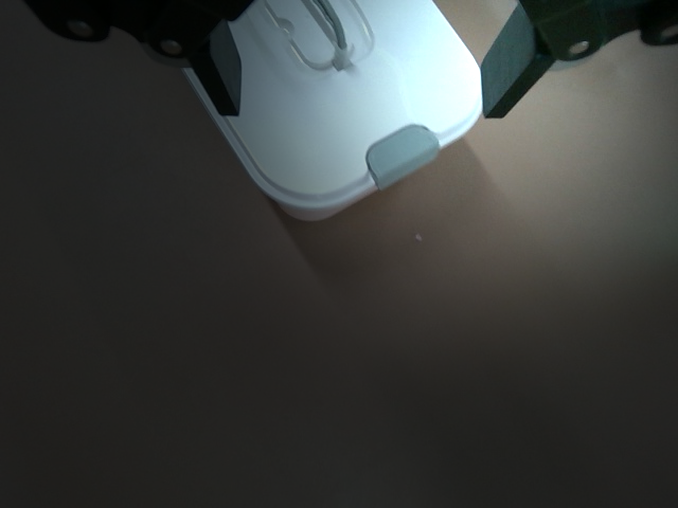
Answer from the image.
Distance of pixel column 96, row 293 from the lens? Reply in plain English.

Relative to the camera, pixel column 96, row 293 sits at a depth of 45.5 centimetres.

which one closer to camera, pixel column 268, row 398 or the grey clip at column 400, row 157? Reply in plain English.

Between pixel column 268, row 398 and the grey clip at column 400, row 157, the one closer to the camera is the grey clip at column 400, row 157.

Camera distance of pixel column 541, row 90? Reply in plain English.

The depth of pixel column 541, row 90 is 55.8 centimetres.

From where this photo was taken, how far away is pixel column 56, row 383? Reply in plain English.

The depth of pixel column 56, row 383 is 43.2 centimetres.

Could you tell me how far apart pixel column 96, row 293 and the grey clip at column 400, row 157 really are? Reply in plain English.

The direct distance between pixel column 96, row 293 and the grey clip at column 400, row 157 works out to 36.2 centimetres.

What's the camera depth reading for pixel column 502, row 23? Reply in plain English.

The camera is separated from pixel column 502, row 23 by 57.6 centimetres.

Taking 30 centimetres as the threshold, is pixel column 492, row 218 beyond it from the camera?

yes

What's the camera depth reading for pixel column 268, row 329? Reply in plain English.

Along the camera's viewing axis, pixel column 268, row 329 is 46.2 centimetres out.

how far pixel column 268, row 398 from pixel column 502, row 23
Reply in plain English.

The Euclidean distance from pixel column 268, row 398 to pixel column 502, row 23 measures 58.7 centimetres.

